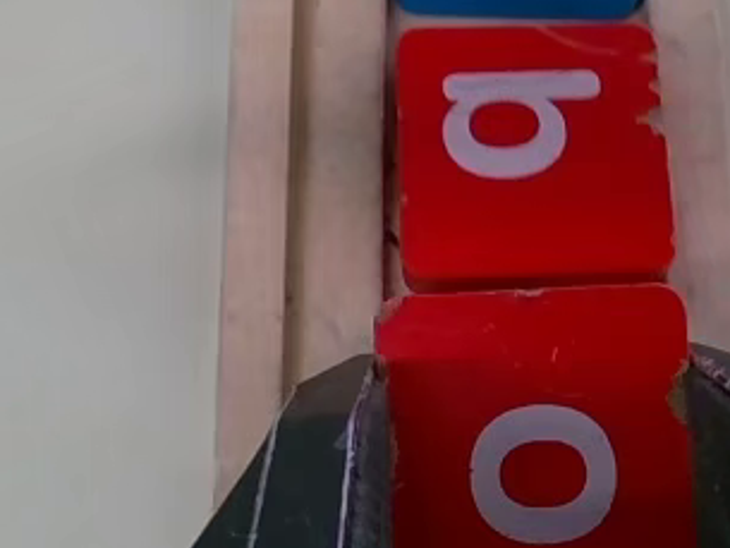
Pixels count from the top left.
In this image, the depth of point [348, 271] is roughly 11.0 cm.
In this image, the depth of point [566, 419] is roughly 9.9 cm.
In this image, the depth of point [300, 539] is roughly 6.7 cm.
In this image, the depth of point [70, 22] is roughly 12.2 cm.
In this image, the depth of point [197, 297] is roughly 11.3 cm.
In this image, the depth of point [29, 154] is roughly 11.8 cm.
